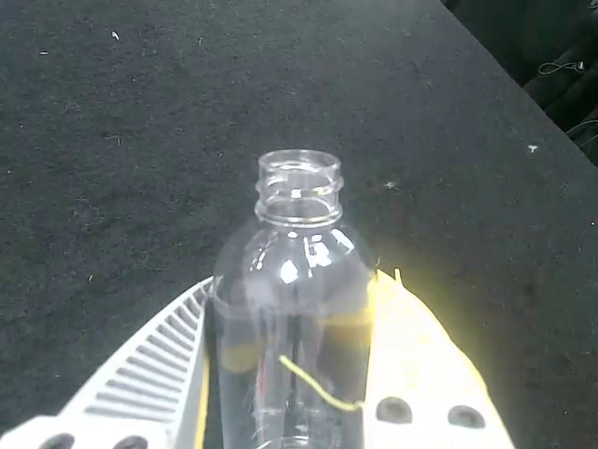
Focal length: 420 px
Say the depth of the spot at (469, 102).
a. 6 inches
b. 14 inches
c. 20 inches
d. 9 inches
b
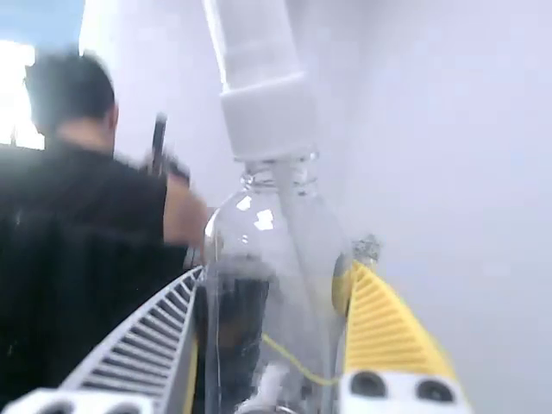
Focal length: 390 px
Say the depth of the spot at (407, 164).
a. 48 inches
b. 25 inches
c. 13 inches
a
